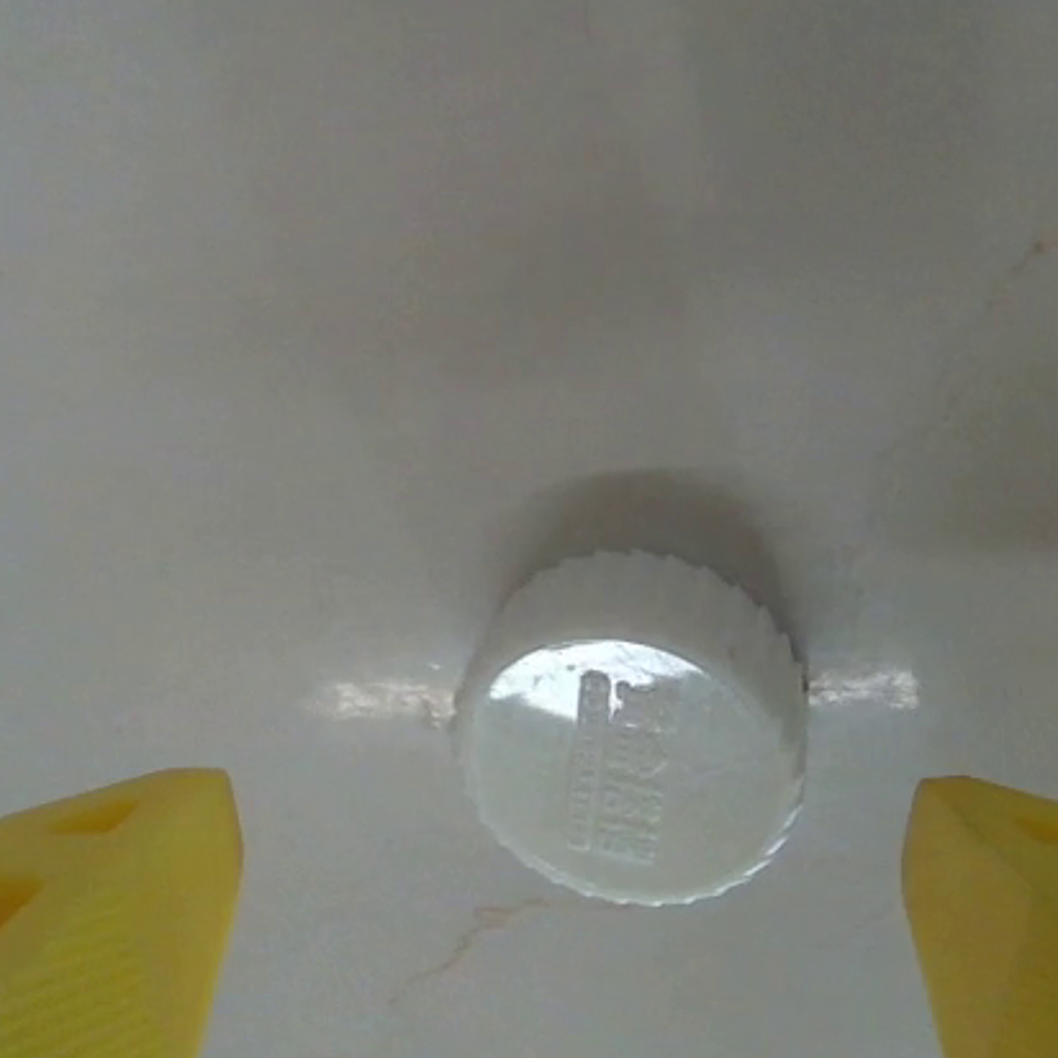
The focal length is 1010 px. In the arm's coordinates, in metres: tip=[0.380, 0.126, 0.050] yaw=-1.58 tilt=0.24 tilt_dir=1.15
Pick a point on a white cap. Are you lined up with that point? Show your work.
White cap: at (633, 697)
Where the gripper would land: (611, 699)
Offset right in the picture ~ 0.002 m
Offset up in the picture ~ 0.000 m
Picture right, in the arm's axes = (cos(yaw), sin(yaw)) = (cos(-1.58), sin(-1.58)) = (-0.009, -1.000)
Picture up, in the arm's axes = (-sin(yaw), cos(yaw)) = (1.000, -0.009)
Move = offset right * picture right + offset up * picture up = 0.002 * (-0.009, -1.000) + 0.000 * (1.000, -0.009) = (0.000, -0.002) m
Target = tip + move = (0.380, 0.126) + (0.000, -0.002) = (0.380, 0.124) m
Length of the move = sqrt(0.000**2 + (-0.002)**2) = 0.002 m
Lined up (within 0.02 m)? 0.002 < 0.02, so yes
